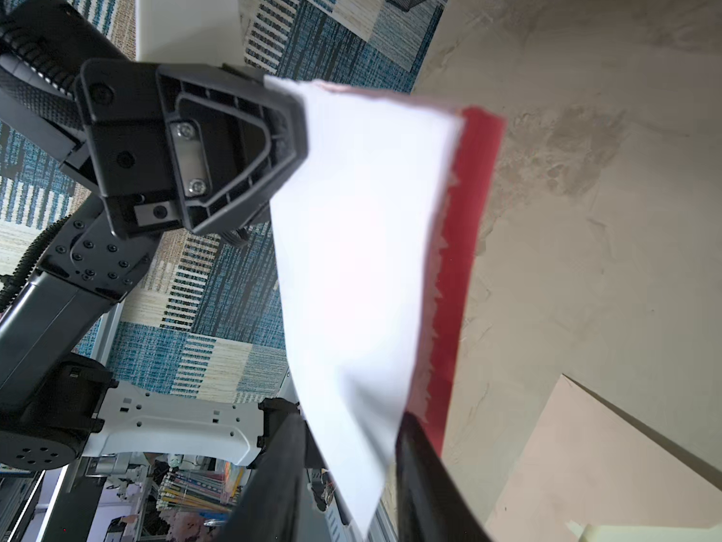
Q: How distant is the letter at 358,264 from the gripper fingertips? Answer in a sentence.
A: The gap between the jaw tips and the letter at 358,264 is about 4.8 cm.
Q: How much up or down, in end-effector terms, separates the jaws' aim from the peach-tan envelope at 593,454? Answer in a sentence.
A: The gripper's vertical error to the peach-tan envelope at 593,454, expressed in its own frame, is 14.9 cm down.
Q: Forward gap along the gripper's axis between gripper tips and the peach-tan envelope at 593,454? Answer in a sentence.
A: Looking down the gripper's axis, the fingertips are behind the peach-tan envelope at 593,454 by 8.8 cm.
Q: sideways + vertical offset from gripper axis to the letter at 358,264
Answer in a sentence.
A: The alignment correction needed for the letter at 358,264 in the tool frame is 0.3 cm right and 4.6 cm up.
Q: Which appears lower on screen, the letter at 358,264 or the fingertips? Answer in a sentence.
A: In the shot, the fingertips appear lower than the letter at 358,264.
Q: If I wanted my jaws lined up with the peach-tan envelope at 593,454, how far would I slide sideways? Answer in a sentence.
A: The left-right offset of the peach-tan envelope at 593,454 with respect to the end effector is 18.3 cm right.
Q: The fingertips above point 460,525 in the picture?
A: Yes.
